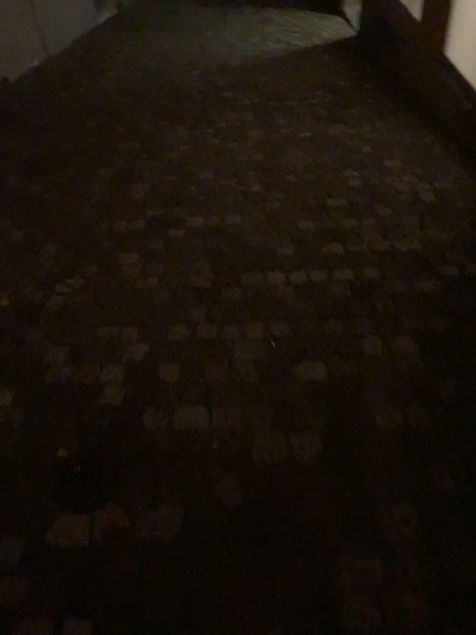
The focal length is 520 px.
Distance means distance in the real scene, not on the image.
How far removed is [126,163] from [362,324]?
1954 mm

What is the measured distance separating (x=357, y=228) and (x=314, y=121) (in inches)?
59.0

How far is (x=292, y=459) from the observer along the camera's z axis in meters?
1.39

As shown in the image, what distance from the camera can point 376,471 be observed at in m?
1.33

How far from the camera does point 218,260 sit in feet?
7.17

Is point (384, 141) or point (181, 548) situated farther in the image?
point (384, 141)

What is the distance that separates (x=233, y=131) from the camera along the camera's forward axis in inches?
136

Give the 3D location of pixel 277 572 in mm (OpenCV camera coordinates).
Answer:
(90, 579, 1156)

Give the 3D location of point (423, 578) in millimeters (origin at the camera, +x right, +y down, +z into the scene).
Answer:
(399, 570, 1116)

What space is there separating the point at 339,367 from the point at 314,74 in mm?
3769

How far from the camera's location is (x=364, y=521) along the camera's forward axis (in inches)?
48.5

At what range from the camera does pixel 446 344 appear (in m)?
1.69

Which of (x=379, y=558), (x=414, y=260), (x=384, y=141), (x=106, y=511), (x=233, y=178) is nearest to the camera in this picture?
(x=379, y=558)

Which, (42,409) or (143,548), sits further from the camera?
(42,409)

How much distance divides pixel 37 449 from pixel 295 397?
76cm

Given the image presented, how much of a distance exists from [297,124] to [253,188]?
3.33 feet

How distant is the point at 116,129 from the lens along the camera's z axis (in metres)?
3.61

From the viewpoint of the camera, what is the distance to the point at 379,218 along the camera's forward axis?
2.36 m

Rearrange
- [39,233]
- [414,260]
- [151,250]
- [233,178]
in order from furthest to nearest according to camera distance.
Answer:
[233,178], [39,233], [151,250], [414,260]

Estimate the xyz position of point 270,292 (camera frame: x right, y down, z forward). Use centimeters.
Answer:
(13, -7, 199)

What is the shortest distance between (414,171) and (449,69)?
65 cm

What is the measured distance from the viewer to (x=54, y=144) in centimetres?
342

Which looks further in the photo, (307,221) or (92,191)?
(92,191)
